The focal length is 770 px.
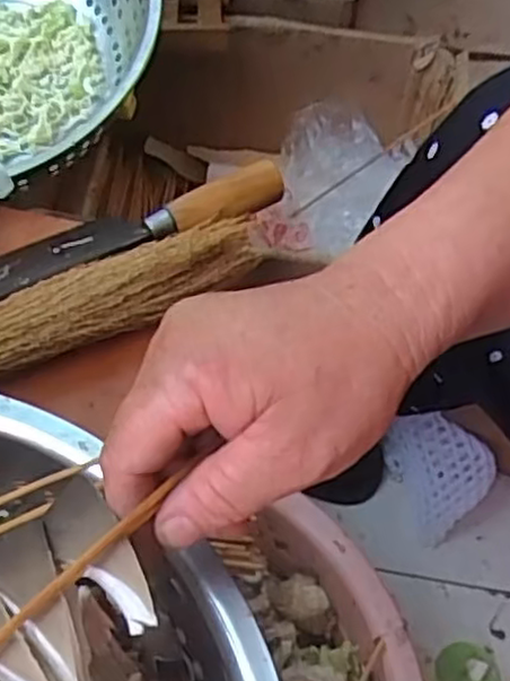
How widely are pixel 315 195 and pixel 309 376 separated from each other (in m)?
0.678

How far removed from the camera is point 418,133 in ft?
2.751

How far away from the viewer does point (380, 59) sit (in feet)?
2.760

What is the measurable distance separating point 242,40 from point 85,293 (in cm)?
44.9

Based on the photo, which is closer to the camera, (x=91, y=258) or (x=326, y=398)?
(x=326, y=398)

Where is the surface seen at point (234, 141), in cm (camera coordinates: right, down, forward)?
(-2.7, -23.4, 93.9)

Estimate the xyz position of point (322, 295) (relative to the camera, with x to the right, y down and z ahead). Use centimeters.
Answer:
(2.2, -1.4, 26.0)

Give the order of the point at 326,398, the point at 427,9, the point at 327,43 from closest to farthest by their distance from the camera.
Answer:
1. the point at 326,398
2. the point at 327,43
3. the point at 427,9

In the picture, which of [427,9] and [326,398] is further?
[427,9]

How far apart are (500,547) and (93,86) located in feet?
1.899

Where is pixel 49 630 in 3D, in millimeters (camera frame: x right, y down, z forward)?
(-63, 89, 224)

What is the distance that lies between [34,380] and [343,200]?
0.469 meters

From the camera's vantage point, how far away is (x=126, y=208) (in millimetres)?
967

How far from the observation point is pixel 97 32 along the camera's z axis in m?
0.722

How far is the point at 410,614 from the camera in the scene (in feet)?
2.348

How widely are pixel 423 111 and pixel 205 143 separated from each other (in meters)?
0.249

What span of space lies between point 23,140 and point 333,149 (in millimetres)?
343

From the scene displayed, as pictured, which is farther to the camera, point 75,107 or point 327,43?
point 327,43

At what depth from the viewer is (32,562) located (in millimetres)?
243

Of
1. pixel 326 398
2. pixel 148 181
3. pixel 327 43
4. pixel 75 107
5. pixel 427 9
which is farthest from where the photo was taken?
pixel 427 9

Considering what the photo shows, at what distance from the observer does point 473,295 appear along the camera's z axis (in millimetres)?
270

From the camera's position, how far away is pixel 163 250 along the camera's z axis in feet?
1.639

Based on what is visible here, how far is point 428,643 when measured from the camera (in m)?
0.702
